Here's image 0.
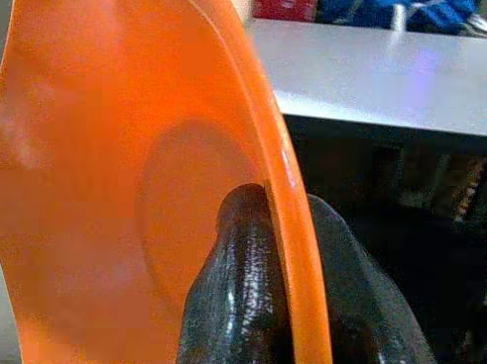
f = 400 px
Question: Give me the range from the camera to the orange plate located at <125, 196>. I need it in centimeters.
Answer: 16.3

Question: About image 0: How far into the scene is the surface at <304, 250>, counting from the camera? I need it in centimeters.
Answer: 5.9

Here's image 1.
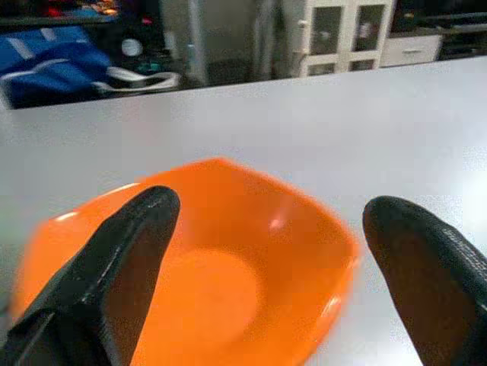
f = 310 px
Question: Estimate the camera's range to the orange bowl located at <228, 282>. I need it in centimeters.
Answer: 22.6

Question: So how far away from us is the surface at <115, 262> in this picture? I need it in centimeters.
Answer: 6.3

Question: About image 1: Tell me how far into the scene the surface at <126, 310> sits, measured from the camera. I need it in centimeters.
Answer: 6.7

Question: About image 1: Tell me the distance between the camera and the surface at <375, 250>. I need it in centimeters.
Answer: 9.8

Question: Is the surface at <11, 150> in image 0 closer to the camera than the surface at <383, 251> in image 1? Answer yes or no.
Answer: no

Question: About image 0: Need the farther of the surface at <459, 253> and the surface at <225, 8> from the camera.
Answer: surface at <459, 253>

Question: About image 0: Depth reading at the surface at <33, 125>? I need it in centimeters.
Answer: 17.3

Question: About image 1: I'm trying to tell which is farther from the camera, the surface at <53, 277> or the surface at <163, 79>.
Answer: surface at <163, 79>

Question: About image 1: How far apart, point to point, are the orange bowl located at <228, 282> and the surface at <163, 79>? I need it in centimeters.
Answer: 66.4

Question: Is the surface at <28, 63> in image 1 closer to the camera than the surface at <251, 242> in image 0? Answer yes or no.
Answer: no

